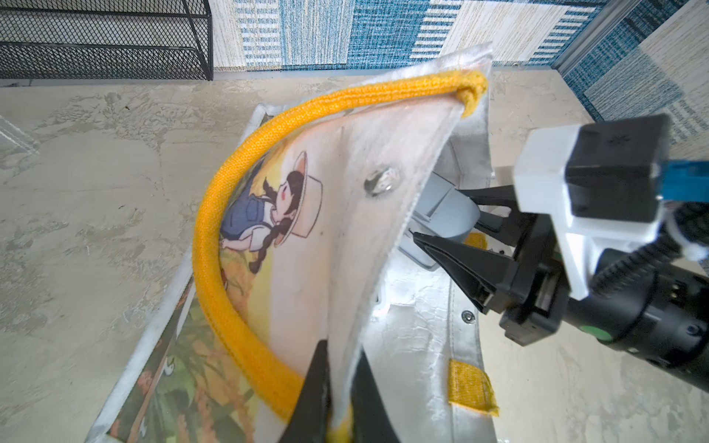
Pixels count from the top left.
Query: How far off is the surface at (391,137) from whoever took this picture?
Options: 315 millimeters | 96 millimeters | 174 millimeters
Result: 96 millimeters
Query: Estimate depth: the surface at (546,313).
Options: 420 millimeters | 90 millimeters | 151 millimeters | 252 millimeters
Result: 151 millimeters
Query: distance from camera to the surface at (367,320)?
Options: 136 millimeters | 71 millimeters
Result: 71 millimeters
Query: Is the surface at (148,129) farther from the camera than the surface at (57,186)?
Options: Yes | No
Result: Yes
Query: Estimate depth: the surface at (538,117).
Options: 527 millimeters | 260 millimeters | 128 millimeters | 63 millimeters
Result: 527 millimeters
